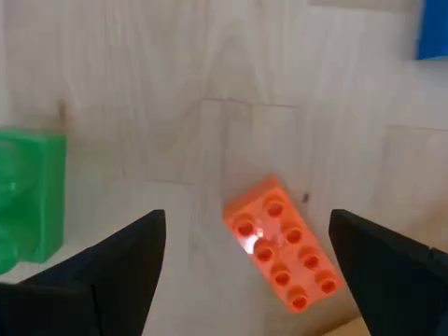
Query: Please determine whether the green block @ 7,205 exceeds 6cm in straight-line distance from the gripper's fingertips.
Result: Yes
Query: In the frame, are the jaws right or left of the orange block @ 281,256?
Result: Left
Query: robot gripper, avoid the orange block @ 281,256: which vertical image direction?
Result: Up
